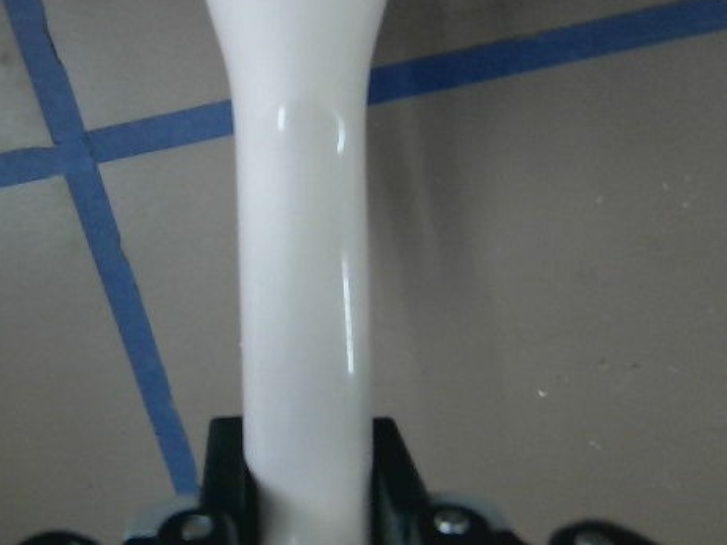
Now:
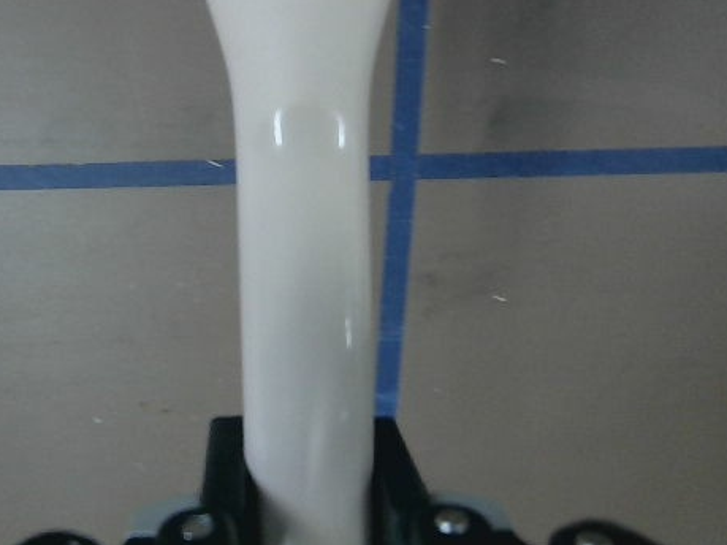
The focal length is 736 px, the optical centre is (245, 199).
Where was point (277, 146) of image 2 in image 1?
moved
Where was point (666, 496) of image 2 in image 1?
out of view
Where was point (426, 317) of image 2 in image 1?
out of view
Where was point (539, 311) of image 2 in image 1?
out of view
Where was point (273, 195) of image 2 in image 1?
moved
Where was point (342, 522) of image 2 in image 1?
moved
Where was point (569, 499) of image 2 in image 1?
out of view
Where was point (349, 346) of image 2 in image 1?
moved
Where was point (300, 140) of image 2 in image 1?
moved
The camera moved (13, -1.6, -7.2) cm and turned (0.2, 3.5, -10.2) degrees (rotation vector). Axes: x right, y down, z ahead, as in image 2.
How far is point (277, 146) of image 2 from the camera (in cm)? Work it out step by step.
Same point in image 1: it moved, so can't triangulate
Estimated depth ≈ 12.3 cm
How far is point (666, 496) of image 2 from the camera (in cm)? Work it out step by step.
Same point in image 1: out of view, so can't triangulate
Estimated depth ≈ 32.9 cm
